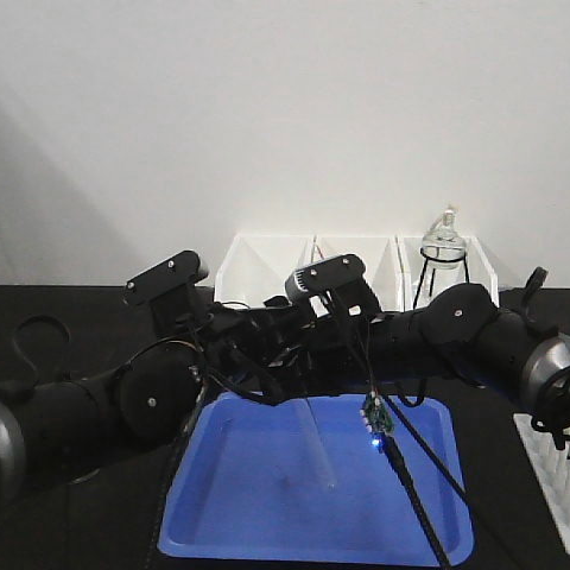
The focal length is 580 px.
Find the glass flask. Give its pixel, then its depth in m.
(444, 247), 1.027 m
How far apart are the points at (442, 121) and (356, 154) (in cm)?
16.5
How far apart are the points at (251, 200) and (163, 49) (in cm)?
29.8
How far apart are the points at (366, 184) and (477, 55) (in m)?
0.295
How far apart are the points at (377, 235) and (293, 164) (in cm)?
20.9
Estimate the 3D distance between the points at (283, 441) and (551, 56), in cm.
78.2
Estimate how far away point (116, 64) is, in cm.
101.9
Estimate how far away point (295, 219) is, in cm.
112.8
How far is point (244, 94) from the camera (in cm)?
103.4
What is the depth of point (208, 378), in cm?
41.7
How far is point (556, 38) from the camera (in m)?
0.996
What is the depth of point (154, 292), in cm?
47.9
